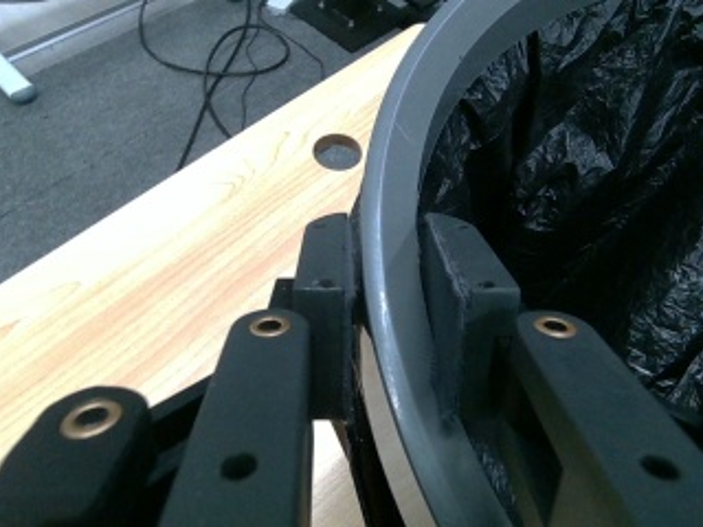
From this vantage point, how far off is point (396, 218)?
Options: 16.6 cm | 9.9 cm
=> 9.9 cm
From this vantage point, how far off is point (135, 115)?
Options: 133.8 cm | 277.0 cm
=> 133.8 cm
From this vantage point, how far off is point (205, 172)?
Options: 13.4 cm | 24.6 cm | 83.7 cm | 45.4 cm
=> 45.4 cm
